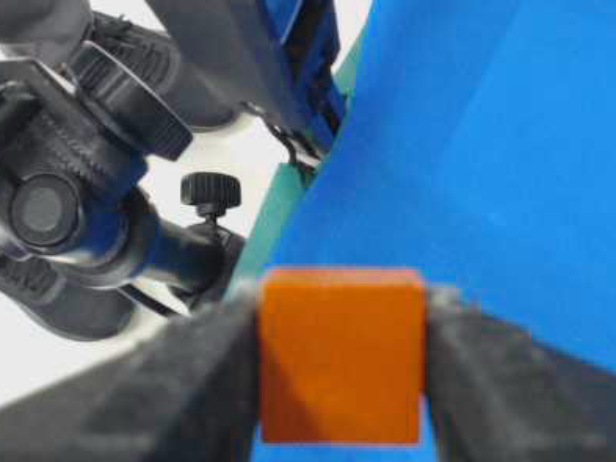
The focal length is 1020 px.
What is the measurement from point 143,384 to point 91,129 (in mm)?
208

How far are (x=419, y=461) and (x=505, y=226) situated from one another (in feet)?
0.34

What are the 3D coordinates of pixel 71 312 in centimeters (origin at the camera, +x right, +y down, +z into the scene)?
(-29.6, 10.2, 128.6)

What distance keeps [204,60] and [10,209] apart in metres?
0.07

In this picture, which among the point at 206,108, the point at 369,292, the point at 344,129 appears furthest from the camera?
the point at 206,108

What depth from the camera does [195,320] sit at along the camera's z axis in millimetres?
136

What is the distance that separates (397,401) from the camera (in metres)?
0.14

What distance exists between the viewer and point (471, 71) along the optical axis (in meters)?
0.43

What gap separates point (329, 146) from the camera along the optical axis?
40.0cm

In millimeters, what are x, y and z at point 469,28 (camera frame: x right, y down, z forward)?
(69, -86, 437)

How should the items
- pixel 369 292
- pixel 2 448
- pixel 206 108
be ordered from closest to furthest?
pixel 2 448
pixel 369 292
pixel 206 108

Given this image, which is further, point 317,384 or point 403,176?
point 403,176

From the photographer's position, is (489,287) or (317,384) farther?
(489,287)

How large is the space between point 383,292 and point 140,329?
3.911 feet

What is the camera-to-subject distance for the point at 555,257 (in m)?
0.42

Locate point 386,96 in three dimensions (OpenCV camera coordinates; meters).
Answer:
(0.033, -0.056, 0.425)

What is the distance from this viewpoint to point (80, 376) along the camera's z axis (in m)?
0.11

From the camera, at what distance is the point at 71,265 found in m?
0.32

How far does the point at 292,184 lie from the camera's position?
41.4 centimetres

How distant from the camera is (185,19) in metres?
0.24

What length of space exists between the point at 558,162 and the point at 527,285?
0.05m

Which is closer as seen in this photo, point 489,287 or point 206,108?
point 489,287

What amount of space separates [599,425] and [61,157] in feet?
0.77
